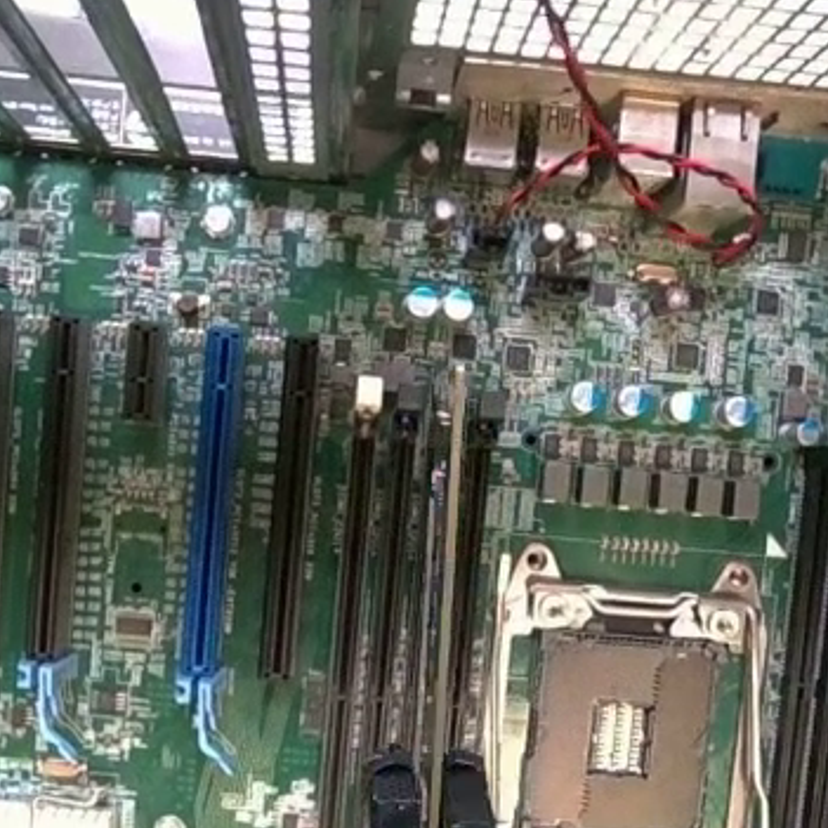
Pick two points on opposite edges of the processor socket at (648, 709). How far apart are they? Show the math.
Physical span ≈ 7.6 cm
Edges: (490, 696), (758, 719)
Span in the image = √((758 - 490)² + (719 - 696)²) = 269 px
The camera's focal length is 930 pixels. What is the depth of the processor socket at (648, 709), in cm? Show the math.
Distance = focal length · physical span / span in the image = 930 · 7.6 / 269 = 26.3 cm
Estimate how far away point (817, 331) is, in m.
0.254
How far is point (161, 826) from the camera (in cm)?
25.4
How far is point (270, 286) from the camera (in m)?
0.249
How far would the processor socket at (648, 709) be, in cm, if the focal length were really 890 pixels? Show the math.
Distance = focal length · physical span / span in the image = 890 · 7.6 / 269 = 25.1 cm
